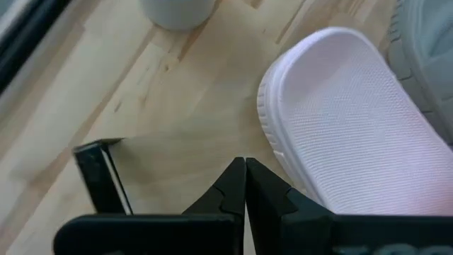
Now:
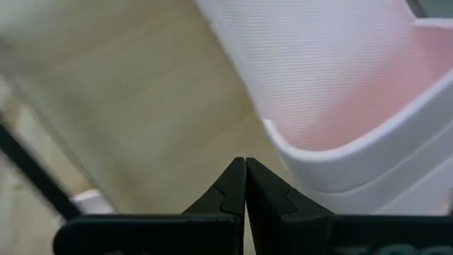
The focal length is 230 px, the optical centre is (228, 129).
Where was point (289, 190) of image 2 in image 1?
on the gripper
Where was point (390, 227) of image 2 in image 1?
on the gripper
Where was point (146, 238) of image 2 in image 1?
on the gripper
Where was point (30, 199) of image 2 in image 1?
out of view
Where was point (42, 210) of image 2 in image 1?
out of view
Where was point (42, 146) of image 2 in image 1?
[65, 218]
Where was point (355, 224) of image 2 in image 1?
on the gripper
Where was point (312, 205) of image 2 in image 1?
on the gripper
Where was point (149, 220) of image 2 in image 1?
on the gripper
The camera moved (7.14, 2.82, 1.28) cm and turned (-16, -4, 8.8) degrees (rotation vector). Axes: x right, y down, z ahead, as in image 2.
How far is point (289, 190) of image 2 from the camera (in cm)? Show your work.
Same point in image 1: it moves with the camera, so can't triangulate
Depth by eye ≈ 7.2 cm
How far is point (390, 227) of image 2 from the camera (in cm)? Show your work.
Same point in image 1: it moves with the camera, so can't triangulate
Depth by eye ≈ 3.5 cm
